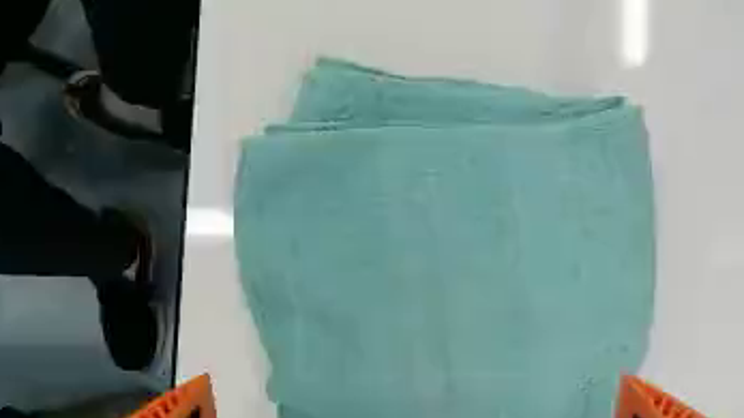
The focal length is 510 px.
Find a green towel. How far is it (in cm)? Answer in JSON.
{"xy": [447, 234], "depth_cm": 22.8}
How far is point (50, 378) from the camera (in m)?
0.971
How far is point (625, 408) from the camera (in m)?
0.183
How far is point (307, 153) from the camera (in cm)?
22.6
